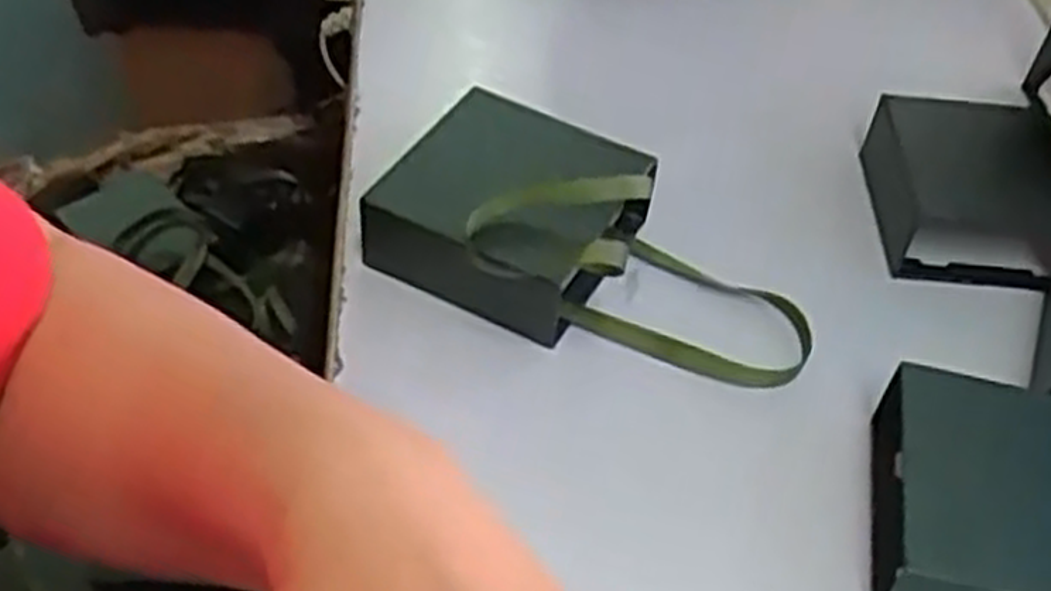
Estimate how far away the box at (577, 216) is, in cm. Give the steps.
Endpoints: (372, 186), (808, 360)
Actual size: about 18.8 cm
Size in the image = sqrt((808 - 372)^2 + (360 - 186)^2) = 469 px
Focal length: about 1120 px
Distance = focal length * actual size / size in the image = 1120 * 18.8 / 469 = 44.9 cm
